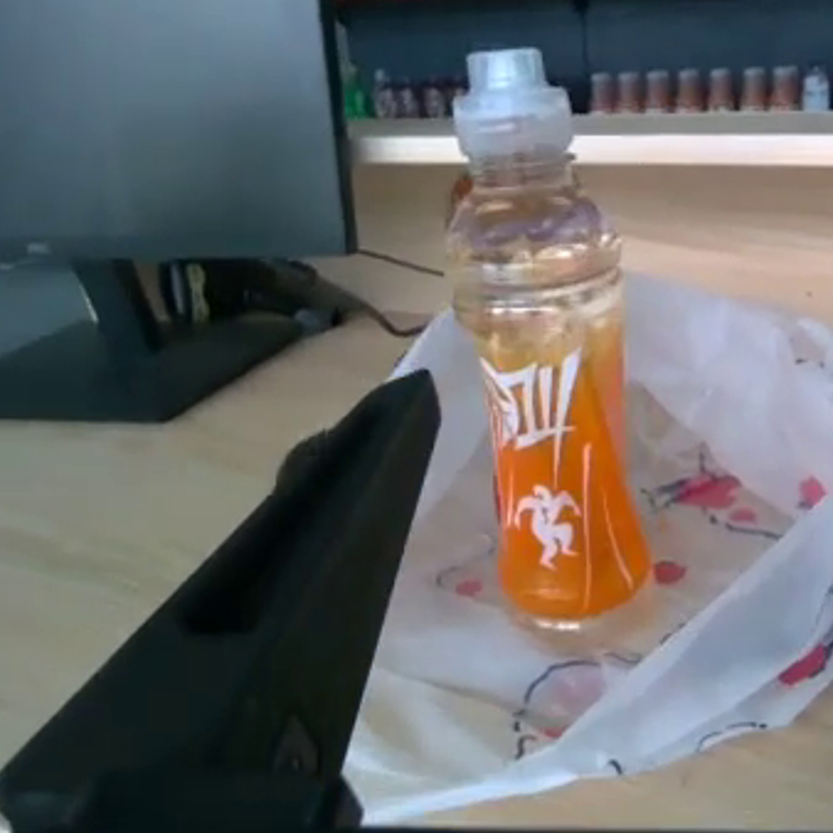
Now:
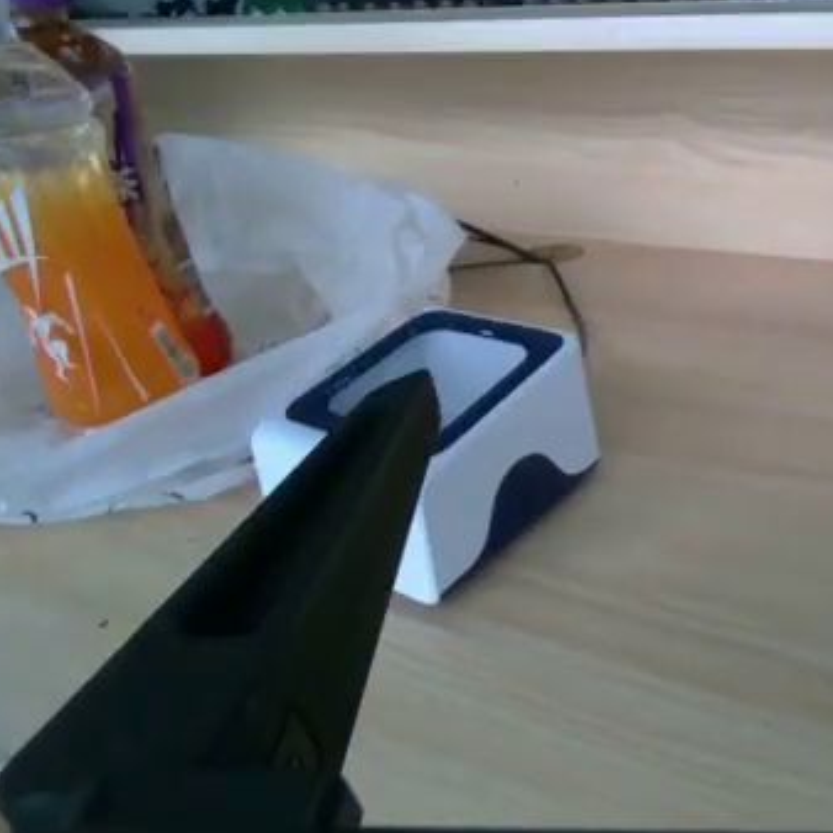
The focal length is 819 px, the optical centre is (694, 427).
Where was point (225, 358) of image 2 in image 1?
hidden
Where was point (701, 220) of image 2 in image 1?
out of view
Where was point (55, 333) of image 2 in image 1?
[563, 516]
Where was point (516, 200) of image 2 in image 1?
[805, 311]
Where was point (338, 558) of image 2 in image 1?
on the gripper
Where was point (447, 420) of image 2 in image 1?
out of view
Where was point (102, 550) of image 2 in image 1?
[690, 802]
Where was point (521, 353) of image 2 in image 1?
out of view
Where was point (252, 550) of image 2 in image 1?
on the gripper
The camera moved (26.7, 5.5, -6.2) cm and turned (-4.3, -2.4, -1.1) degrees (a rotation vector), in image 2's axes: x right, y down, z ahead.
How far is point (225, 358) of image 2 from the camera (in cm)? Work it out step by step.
Match in image 1: hidden, so can't triangulate
Estimated depth ≈ 50.7 cm
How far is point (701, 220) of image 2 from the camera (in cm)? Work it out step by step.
Match in image 1: out of view, so can't triangulate
Estimated depth ≈ 63.4 cm
